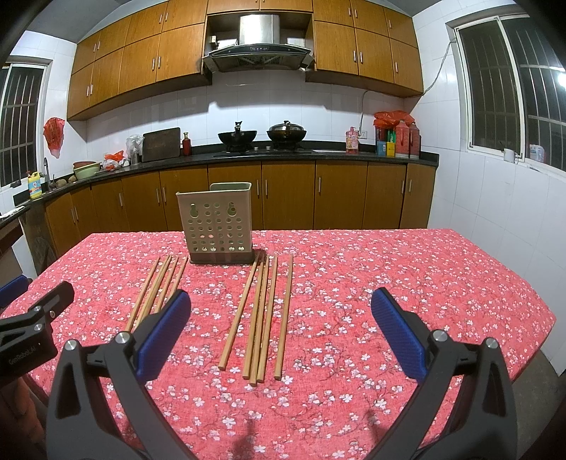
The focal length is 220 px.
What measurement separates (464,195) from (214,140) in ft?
7.334

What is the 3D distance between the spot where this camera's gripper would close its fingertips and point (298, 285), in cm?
22.7

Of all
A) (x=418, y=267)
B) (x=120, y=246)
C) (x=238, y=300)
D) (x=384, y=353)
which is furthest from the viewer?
(x=120, y=246)

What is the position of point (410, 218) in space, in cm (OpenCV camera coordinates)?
(115.7, -11.2, 172.1)

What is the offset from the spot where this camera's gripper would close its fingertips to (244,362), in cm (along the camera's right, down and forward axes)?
(-4.3, 11.0, 7.8)

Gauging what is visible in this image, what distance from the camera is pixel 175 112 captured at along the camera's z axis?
5.552ft

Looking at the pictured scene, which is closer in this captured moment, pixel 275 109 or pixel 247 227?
pixel 247 227

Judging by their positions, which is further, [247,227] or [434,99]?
[434,99]

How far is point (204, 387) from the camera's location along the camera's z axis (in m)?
0.173

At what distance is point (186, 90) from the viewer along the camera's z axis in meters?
1.623

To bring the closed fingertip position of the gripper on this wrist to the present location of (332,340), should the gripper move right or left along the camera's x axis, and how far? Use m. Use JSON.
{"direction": "right", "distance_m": 0.060}

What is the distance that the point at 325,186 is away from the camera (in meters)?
1.549

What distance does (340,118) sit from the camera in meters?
1.872

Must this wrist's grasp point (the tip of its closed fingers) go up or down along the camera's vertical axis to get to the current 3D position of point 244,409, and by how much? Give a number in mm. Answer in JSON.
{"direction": "down", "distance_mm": 135}

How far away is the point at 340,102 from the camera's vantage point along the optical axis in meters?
1.812

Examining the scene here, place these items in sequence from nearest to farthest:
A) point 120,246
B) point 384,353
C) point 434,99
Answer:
point 384,353, point 120,246, point 434,99

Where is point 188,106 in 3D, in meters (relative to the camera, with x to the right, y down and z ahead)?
(-0.899, -1.187, 1.687)

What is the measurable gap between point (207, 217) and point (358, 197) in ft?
4.776

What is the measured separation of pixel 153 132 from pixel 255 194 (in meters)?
1.284

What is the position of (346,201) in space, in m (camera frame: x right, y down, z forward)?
(0.492, -0.223, 1.612)

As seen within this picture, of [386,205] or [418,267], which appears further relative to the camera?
[386,205]

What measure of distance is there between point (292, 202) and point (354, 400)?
146.1 cm

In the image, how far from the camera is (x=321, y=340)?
9.43 inches

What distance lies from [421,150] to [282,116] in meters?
1.404

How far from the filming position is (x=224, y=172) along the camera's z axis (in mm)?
1432

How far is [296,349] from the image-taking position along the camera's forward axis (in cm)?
23.0

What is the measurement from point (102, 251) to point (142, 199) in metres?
1.207
